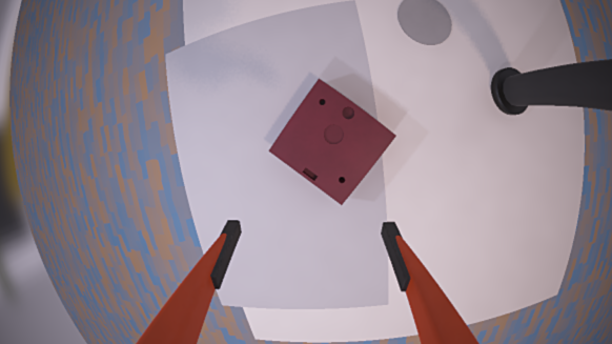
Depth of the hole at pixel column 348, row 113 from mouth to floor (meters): 0.01
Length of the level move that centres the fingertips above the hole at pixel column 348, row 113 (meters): 0.07
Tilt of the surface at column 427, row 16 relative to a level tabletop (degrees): 0
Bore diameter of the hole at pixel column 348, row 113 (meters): 0.02
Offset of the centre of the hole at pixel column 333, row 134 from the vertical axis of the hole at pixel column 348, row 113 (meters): 0.04
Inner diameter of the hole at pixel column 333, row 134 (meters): 0.03
